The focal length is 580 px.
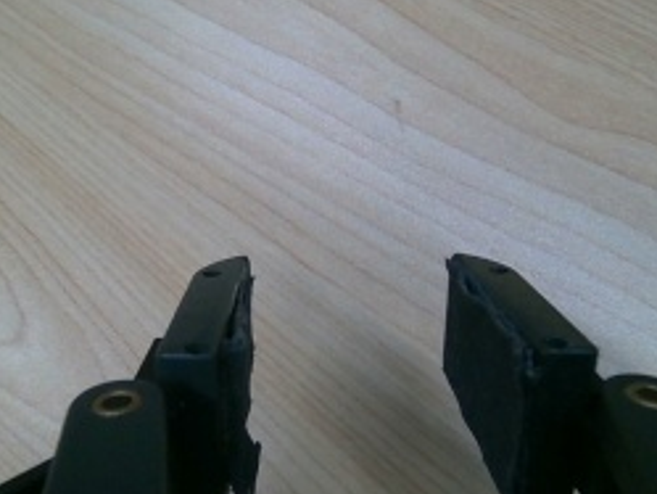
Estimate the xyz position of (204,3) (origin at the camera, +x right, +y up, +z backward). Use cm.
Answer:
(-3.6, 7.0, -16.5)

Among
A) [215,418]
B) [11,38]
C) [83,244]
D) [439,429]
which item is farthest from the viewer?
[11,38]

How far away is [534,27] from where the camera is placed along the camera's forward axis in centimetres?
15.4

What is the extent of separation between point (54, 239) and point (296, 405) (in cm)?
7.5

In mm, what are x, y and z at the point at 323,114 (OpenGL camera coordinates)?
(-1, 34, -149)

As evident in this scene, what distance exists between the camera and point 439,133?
0.145 meters

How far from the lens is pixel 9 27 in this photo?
16.8 centimetres

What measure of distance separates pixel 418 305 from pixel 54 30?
0.132 m

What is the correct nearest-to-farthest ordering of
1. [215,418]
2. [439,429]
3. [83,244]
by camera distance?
[215,418] → [439,429] → [83,244]

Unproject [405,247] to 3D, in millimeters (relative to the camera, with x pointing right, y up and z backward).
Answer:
(18, 0, -135)

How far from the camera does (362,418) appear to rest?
0.402 ft

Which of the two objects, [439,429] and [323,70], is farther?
[323,70]

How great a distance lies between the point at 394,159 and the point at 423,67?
0.028m

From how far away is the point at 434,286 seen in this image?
0.432 feet

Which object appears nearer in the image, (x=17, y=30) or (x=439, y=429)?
(x=439, y=429)

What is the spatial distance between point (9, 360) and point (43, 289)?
0.018m

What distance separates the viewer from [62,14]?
0.551 ft

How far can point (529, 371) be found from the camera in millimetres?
70

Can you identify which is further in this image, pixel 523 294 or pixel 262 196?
pixel 262 196

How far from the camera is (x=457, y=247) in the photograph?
0.135 m

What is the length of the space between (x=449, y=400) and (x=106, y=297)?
0.083m

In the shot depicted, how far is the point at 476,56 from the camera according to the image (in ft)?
0.500

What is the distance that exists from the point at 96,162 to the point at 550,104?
11.7cm
